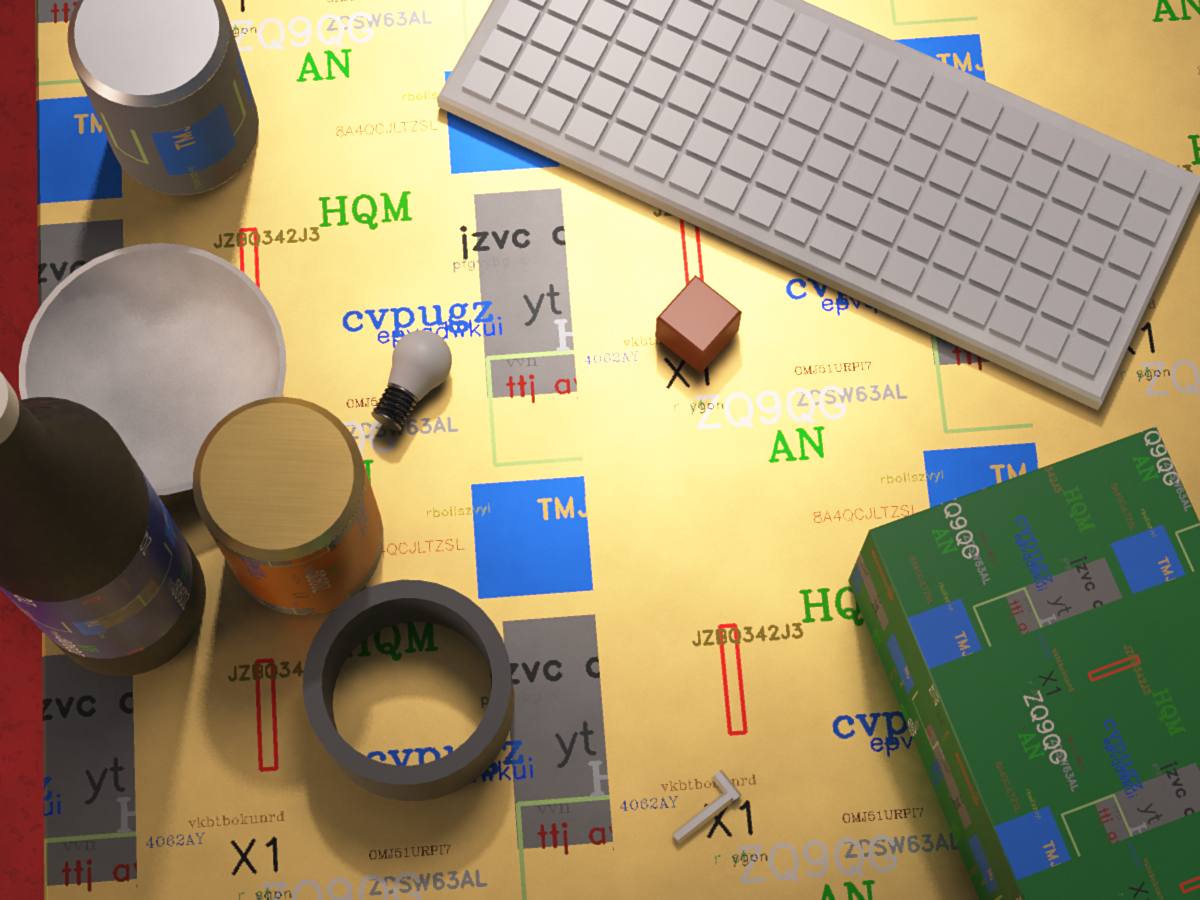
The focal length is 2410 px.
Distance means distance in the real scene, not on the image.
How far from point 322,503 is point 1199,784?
1.280ft

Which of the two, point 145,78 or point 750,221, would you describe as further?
point 750,221

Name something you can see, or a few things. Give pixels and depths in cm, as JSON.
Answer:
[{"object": "cube", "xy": [698, 323], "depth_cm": 114.5}, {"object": "can", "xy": [166, 89], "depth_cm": 109.1}]

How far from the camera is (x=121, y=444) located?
960 mm

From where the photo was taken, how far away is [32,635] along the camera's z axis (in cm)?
190.2

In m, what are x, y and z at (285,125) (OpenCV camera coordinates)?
(-0.157, -0.162, 1.206)

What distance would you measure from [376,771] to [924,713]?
0.799 ft

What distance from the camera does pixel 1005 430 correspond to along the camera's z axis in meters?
1.160

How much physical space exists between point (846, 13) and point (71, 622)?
0.501m

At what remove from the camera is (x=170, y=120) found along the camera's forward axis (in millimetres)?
1109

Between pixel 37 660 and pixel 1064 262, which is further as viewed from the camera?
pixel 37 660

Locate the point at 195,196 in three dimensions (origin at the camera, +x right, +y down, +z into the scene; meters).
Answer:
(-0.200, -0.126, 1.195)

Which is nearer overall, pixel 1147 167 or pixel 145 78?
pixel 145 78

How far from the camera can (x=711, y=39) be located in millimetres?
1201

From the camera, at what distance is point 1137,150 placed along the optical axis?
3.896 ft

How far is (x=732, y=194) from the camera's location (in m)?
1.177

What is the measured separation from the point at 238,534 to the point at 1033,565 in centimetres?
34.2

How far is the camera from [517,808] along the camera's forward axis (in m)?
1.107
